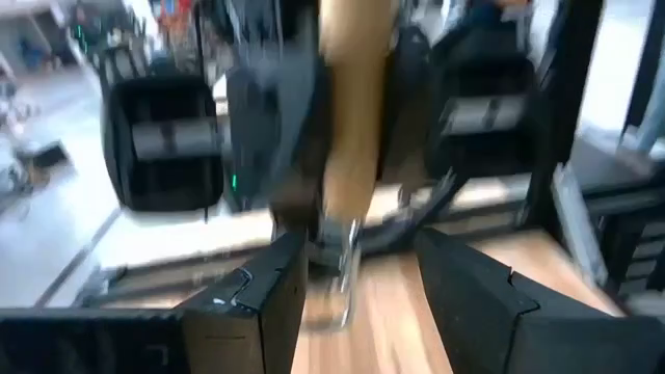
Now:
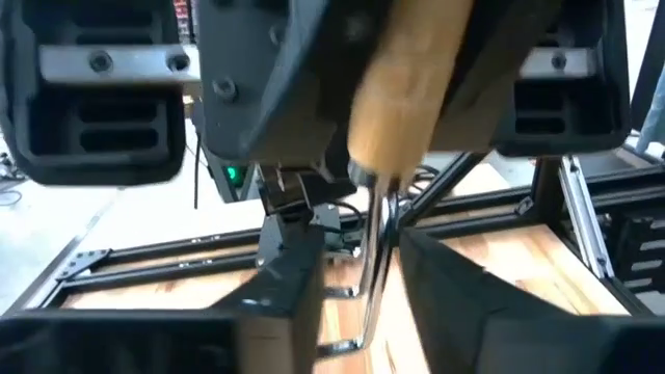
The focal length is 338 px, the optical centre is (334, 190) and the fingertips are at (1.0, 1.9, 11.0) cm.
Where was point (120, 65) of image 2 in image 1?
[182, 144]
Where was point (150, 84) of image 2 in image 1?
[201, 155]
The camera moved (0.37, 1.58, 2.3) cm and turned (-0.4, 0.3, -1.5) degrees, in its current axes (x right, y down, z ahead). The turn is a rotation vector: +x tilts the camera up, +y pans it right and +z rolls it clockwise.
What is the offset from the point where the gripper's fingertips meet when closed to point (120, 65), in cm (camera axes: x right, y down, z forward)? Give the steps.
In image 1: (182, 144)
Lens distortion: small
With the camera's turn undone = (182, 144) rotated by (0.4, -0.3, 1.5) degrees = (181, 137)
Parallax in y = 137 - 65 = 72 px
Pixels from centre = 137 - 190 = -53 px
Depth = (focal length · move down - pixels from centre · move ahead) / parallax = (338 · 1.58 - (-53) · 2.3) / 72 = (534.04 - (-121.9)) / 72 = 655.94 / 72 = 9.1 cm
Right of the camera = (x - centre x) · depth / focal length = (120 - 334) · 9.1 / 338 = -5.8 cm
Down from the camera = (y - centre y) · depth / focal length = (65 - 190) · 9.1 / 338 = -3.4 cm
Offset = (right, down, depth) - fingertips = (-5.8, -3.4, 9.1) - (1.0, 1.9, 11.0) = (-6.8, -5.3, -1.9) cm
Would the fingertips close on that exact spot? no
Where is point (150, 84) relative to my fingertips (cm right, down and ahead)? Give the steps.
In image 1: (201, 155)
Lens distortion: small
With the camera's turn undone = (201, 155) rotated by (0.4, -0.3, 1.5) degrees = (200, 149)
Parallax in y = 149 - 84 = 65 px
Pixels from centre = 149 - 190 = -41 px
Depth = (focal length · move down - pixels from centre · move ahead) / parallax = (338 · 1.58 - (-41) · 2.3) / 65 = (534.04 - (-94.3)) / 65 = 628.34 / 65 = 9.7 cm
Right of the camera = (x - centre x) · depth / focal length = (150 - 334) · 9.7 / 338 = -5.3 cm
Down from the camera = (y - centre y) · depth / focal length = (84 - 190) · 9.7 / 338 = -3.0 cm
Offset = (right, down, depth) - fingertips = (-5.3, -3.0, 9.7) - (1.0, 1.9, 11.0) = (-6.3, -4.9, -1.3) cm
Would the fingertips close on that exact spot? no
